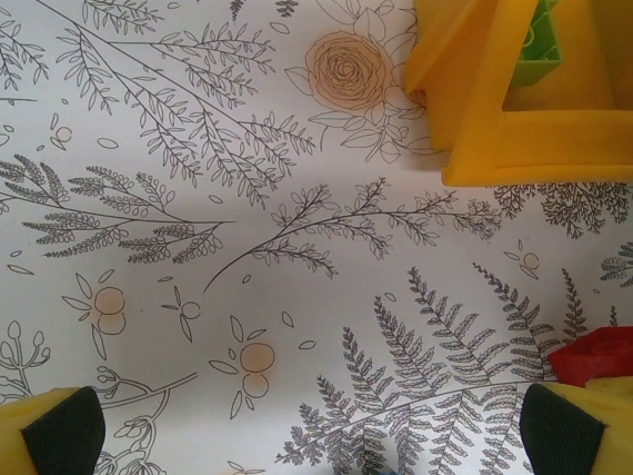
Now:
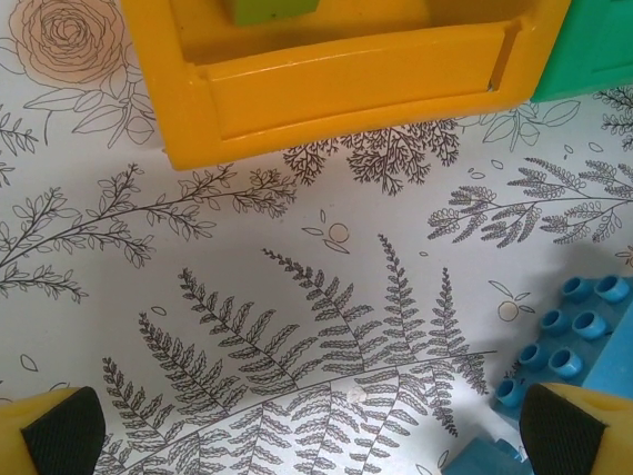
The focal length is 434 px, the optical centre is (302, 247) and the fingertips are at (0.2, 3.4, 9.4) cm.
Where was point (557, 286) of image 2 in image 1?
out of view
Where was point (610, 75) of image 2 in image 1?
out of view
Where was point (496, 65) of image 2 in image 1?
out of view
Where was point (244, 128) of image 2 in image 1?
[508, 163]
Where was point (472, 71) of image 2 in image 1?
out of view
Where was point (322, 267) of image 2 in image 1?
[517, 286]
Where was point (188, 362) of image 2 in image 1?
[408, 343]
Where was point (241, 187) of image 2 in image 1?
[461, 210]
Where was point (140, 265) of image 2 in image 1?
[380, 257]
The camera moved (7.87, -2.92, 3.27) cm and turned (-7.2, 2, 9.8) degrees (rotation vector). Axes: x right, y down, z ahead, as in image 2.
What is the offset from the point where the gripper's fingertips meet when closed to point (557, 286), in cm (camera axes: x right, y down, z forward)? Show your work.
Same point in image 1: out of view, so can't triangulate
Depth ≈ 17.2 cm
Right of the camera = (x - centre x) × depth / focal length = (557 - 302) × 17.2 / 434 = 10.1 cm
Down from the camera = (y - centre y) × depth / focal length = (286 - 247) × 17.2 / 434 = 1.5 cm
From the fingertips = (right, down, depth) - fingertips = (10.1, 1.5, 17.2) - (0.2, 3.4, 9.4) = (9.9, -1.9, 7.8) cm
Would closing now pinch that exact spot? no
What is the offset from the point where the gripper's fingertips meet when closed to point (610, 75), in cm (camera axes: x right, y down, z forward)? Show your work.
Same point in image 1: out of view, so can't triangulate
Depth ≈ 14.4 cm
Right of the camera ≈ 10.4 cm
Down from the camera ≈ -5.8 cm
From the fingertips = (right, down, depth) - fingertips = (10.4, -5.8, 14.4) - (0.2, 3.4, 9.4) = (10.2, -9.2, 5.0) cm
Would closing now pinch that exact spot? no
